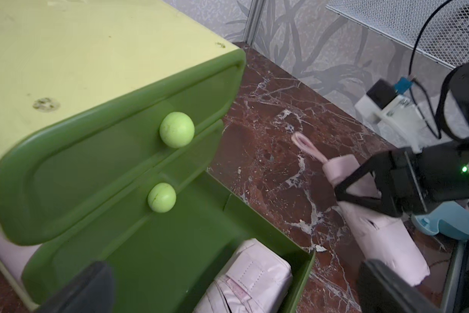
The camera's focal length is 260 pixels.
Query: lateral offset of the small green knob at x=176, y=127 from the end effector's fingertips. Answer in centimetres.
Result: I'd say 3.9cm to the left.
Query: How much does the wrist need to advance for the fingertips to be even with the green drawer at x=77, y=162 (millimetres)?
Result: Close to 42mm.
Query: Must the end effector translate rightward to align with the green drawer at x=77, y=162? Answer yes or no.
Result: No
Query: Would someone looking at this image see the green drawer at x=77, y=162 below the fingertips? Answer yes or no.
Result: No.
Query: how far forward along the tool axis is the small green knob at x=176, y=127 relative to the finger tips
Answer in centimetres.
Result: Looks like 9.0cm.
